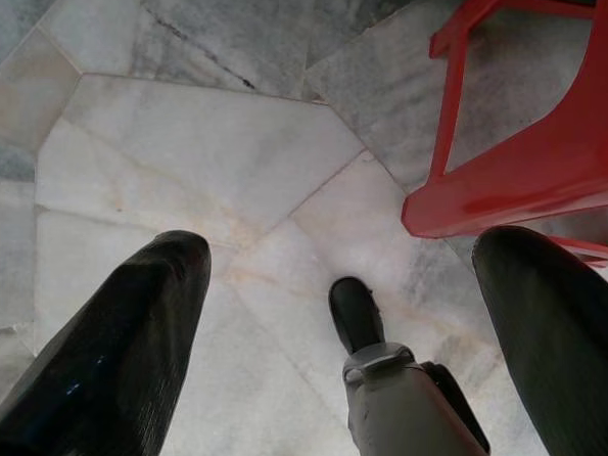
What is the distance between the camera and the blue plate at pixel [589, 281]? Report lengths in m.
not found
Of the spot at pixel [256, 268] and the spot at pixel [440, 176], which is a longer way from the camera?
spot at pixel [256, 268]
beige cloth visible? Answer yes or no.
no
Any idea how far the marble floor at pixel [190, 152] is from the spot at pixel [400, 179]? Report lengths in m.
0.339
